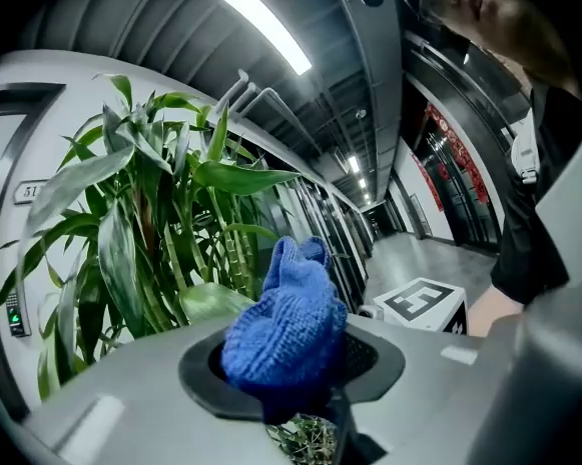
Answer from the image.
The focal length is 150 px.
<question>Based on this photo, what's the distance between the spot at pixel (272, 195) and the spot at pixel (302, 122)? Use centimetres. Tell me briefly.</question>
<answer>Somewhere around 173 cm.</answer>
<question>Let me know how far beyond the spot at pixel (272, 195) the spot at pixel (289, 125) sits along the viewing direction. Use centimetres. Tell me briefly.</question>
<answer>75 cm.</answer>
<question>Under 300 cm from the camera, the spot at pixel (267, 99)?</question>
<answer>Yes.</answer>
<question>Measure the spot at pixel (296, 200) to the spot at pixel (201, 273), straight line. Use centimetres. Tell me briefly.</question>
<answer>About 199 cm, straight-line.</answer>
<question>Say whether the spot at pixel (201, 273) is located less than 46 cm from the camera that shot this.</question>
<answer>Yes.</answer>
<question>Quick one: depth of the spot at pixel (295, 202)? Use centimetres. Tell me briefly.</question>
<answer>207 cm, roughly.</answer>
